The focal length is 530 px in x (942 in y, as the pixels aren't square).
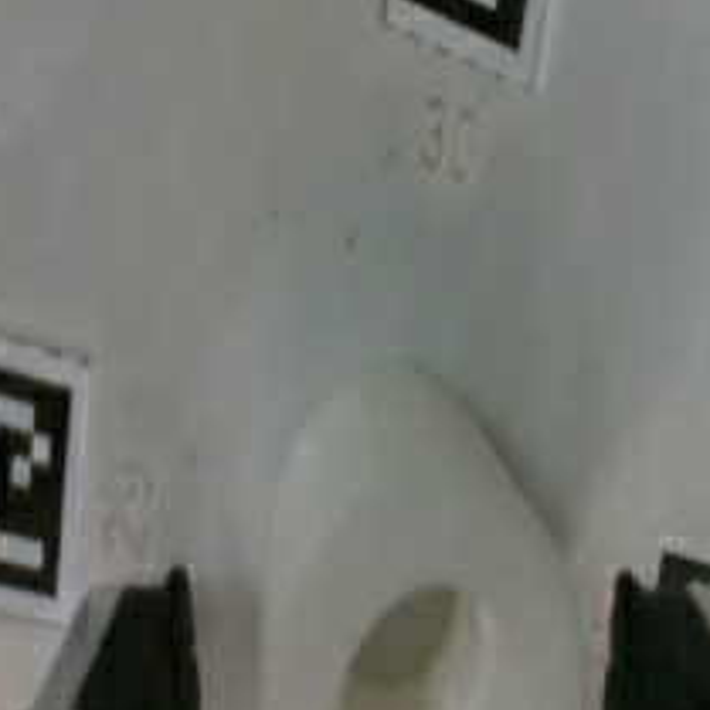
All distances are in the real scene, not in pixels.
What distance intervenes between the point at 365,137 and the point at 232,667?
5.5 cm

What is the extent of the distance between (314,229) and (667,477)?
0.071 m

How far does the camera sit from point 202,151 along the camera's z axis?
0.080m

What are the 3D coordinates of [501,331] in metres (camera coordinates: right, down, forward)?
(0.025, -0.002, 0.091)

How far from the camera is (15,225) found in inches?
3.05

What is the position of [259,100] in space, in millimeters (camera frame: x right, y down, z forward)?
(-14, -21, 80)

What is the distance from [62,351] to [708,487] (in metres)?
0.113

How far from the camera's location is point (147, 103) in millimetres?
78

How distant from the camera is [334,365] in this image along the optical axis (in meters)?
0.087

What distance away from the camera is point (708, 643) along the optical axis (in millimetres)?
74

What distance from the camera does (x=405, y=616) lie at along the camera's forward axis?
0.091m

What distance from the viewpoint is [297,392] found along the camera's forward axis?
3.43 inches

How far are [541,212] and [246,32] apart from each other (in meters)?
0.050

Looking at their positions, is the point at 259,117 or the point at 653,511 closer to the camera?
the point at 259,117

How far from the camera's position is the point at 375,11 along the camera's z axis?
3.15 inches

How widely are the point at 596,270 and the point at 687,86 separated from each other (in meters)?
0.022

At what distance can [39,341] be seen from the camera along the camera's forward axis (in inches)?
3.16

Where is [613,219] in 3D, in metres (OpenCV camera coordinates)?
(0.044, -0.013, 0.090)
